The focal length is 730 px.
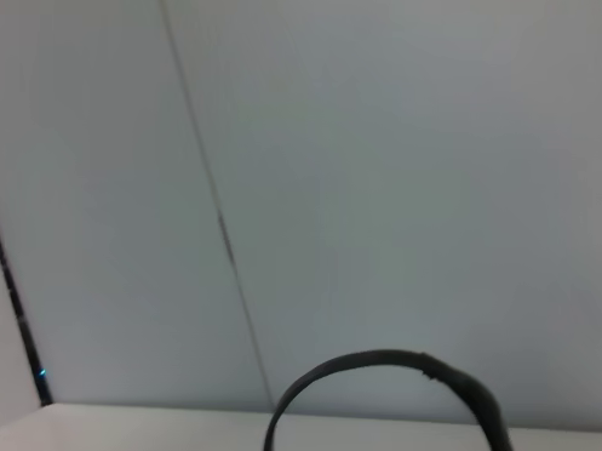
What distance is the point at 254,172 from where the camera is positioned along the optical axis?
0.678m

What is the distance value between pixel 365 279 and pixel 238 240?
0.477ft

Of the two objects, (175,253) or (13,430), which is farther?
(13,430)

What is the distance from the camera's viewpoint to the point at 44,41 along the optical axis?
0.807 m

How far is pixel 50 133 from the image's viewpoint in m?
0.842

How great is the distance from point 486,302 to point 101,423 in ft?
1.619

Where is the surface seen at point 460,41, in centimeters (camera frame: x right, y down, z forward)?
(11.5, -13.2, 52.7)

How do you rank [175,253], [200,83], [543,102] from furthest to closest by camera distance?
[175,253] → [200,83] → [543,102]

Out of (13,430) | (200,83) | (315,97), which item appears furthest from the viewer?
(13,430)

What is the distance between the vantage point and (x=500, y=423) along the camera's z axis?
0.578 metres

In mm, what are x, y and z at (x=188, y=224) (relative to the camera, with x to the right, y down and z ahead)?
(-114, -1, 749)

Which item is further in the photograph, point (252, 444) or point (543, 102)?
point (252, 444)

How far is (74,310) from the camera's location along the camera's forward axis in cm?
91.0

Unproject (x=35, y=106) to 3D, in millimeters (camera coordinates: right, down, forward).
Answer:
(-299, -135, 846)

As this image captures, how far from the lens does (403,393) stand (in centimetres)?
64.1

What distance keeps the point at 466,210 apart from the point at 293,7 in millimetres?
218

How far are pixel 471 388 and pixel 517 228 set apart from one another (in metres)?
0.145

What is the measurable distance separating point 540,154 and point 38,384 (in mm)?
751

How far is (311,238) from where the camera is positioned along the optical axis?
0.659m

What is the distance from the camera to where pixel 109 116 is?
2.546 ft

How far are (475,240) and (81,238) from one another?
0.489 metres

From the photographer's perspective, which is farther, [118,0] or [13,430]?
[13,430]

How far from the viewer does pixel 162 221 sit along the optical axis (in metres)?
0.770
